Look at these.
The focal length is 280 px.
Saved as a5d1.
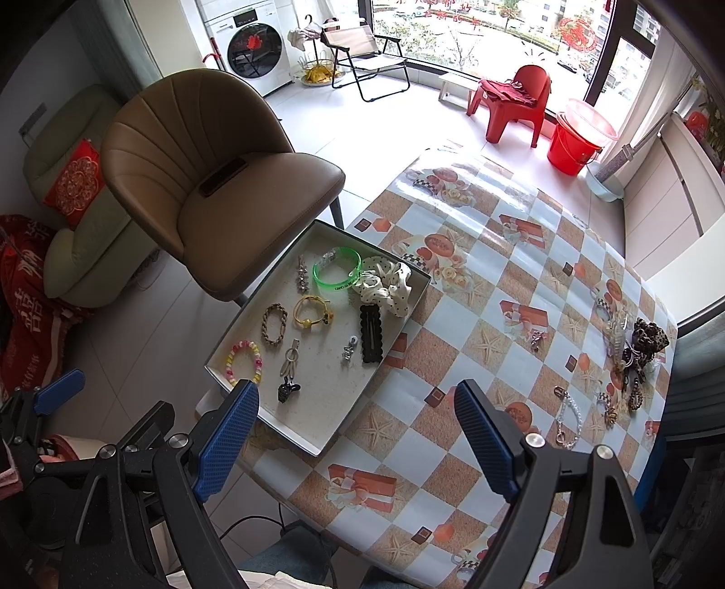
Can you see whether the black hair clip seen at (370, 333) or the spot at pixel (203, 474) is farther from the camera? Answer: the black hair clip seen at (370, 333)
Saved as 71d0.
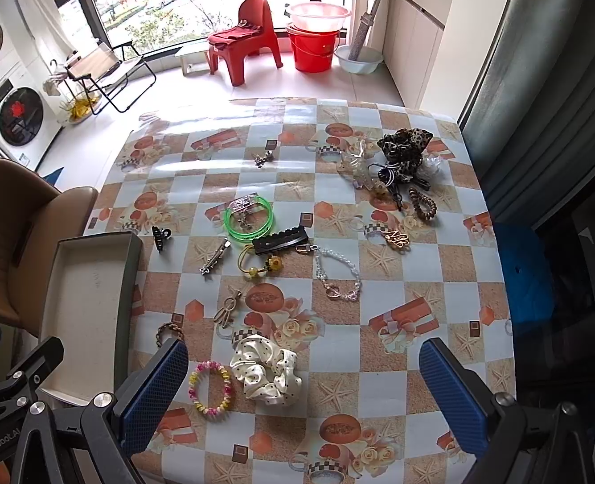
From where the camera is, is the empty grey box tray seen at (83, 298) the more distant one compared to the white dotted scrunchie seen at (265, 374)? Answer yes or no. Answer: yes
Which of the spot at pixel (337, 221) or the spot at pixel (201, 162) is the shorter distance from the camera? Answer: The spot at pixel (337, 221) is closer to the camera.
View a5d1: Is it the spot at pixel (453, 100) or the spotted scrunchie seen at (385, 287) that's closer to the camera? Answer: Should be the spotted scrunchie seen at (385, 287).
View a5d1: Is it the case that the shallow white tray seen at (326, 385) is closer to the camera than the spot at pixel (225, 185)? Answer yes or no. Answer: yes
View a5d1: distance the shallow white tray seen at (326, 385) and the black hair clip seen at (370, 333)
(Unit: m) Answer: Straight line: 0.095 m.
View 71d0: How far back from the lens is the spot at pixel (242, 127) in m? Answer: 0.520 m or so.
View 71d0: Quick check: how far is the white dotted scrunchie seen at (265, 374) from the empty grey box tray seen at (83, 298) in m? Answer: ~0.355 m
